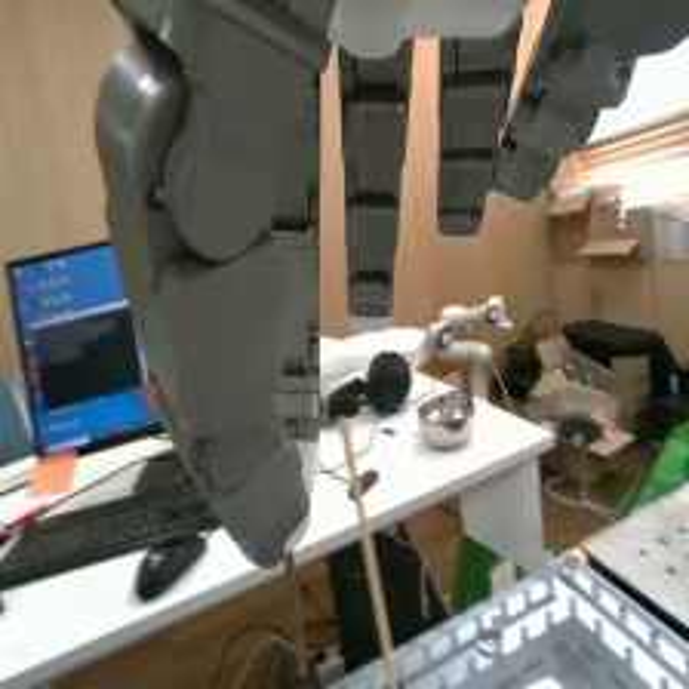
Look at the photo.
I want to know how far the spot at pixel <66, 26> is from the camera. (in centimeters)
Roughly 221.7 centimeters.
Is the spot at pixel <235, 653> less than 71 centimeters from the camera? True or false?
False.
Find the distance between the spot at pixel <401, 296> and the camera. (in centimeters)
Roughly 276.4 centimeters.
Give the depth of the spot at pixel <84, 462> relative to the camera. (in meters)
Roughly 1.094 meters.
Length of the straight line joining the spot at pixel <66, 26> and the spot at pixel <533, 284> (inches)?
Roughly 125.4 inches.
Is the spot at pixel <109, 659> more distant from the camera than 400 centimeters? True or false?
False.
